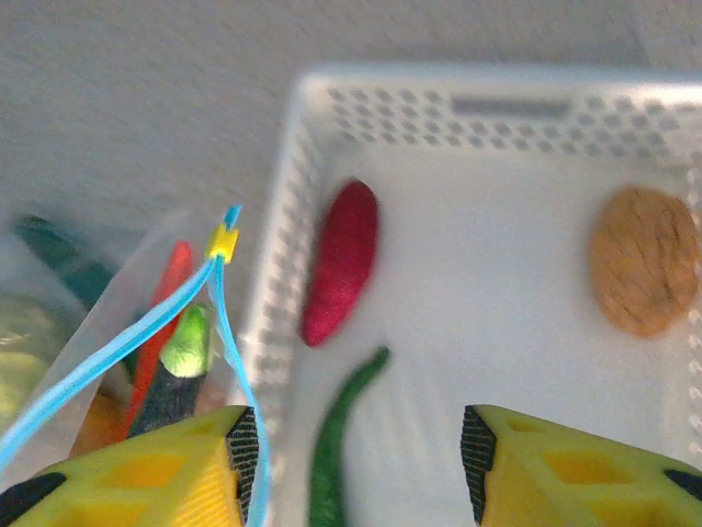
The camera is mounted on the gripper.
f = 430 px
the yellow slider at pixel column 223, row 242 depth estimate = 179 millimetres.
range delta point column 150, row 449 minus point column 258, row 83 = -288 millimetres.
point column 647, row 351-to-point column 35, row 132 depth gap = 124 millimetres.
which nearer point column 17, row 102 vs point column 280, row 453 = Point column 280, row 453.
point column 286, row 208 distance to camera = 251 millimetres.
